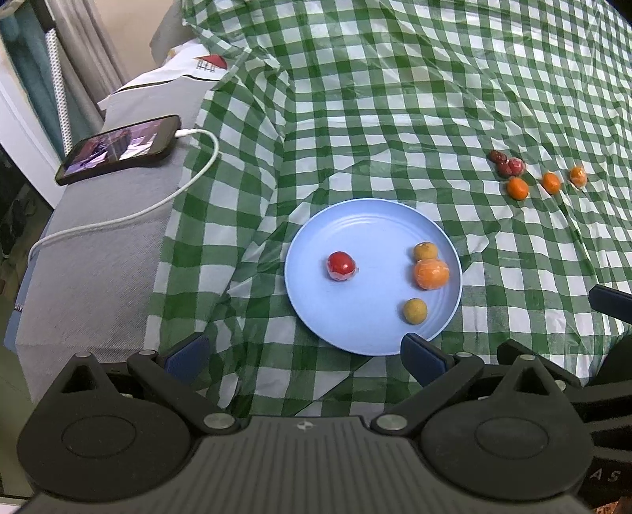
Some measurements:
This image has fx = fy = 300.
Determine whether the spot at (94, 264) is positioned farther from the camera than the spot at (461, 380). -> Yes.
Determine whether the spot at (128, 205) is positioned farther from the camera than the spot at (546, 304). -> No.
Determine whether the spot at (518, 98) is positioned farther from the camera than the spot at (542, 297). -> Yes.
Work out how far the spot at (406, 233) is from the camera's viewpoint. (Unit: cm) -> Roughly 35.0cm.
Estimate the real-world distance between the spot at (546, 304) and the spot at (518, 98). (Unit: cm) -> Roughly 43.7cm.
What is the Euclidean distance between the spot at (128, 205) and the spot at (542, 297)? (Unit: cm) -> Roughly 47.4cm.
